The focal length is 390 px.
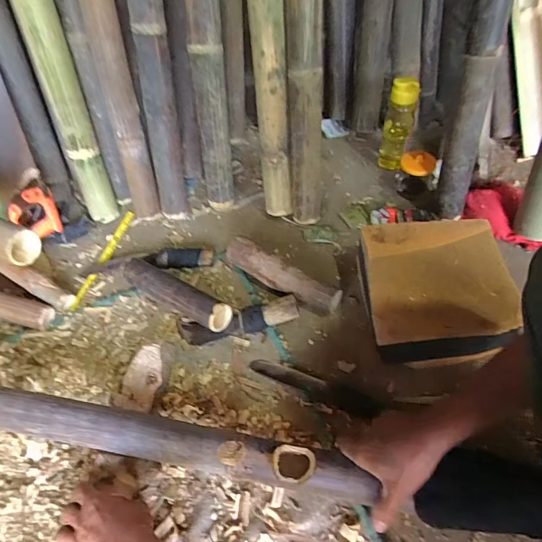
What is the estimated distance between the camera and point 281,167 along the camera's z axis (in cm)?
83.0

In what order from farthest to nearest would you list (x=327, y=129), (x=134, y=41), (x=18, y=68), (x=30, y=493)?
1. (x=327, y=129)
2. (x=18, y=68)
3. (x=134, y=41)
4. (x=30, y=493)

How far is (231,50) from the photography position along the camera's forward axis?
1099 mm

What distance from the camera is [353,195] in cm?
94.1

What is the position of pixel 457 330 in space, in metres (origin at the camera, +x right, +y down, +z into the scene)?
(0.288, 0.093, 0.610)

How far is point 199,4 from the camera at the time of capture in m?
0.724

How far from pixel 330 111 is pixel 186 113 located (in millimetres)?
465

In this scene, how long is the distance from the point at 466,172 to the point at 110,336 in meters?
0.767

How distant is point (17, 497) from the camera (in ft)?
1.968

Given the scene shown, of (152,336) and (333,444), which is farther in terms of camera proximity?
(152,336)

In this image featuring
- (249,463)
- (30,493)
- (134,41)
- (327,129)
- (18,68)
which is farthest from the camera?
(327,129)

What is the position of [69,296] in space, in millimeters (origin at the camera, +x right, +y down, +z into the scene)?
(-412, 53, 806)

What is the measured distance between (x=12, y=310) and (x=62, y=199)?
1.137ft

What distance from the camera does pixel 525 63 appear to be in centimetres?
94.7

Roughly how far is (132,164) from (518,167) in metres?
0.893

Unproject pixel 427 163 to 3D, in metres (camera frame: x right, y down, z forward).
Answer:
(0.353, -0.242, 0.884)

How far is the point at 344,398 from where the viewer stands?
2.169 feet

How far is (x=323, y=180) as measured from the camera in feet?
3.193

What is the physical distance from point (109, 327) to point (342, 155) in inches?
27.80

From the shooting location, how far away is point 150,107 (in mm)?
796

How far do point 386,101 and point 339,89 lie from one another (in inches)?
5.47

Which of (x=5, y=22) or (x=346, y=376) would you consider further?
(x=5, y=22)

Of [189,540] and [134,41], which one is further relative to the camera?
[134,41]
